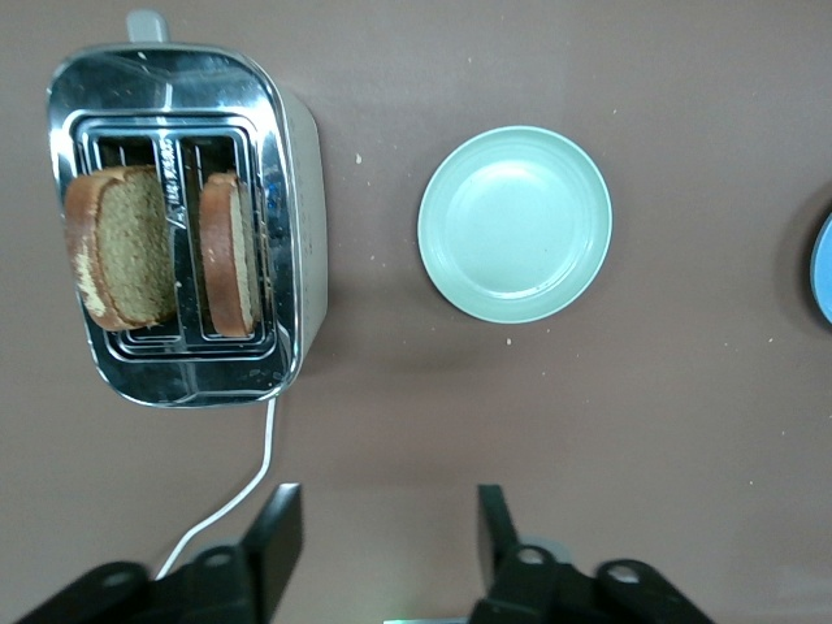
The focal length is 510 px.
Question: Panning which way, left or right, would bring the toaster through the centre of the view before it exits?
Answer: Left

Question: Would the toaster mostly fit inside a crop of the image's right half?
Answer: No

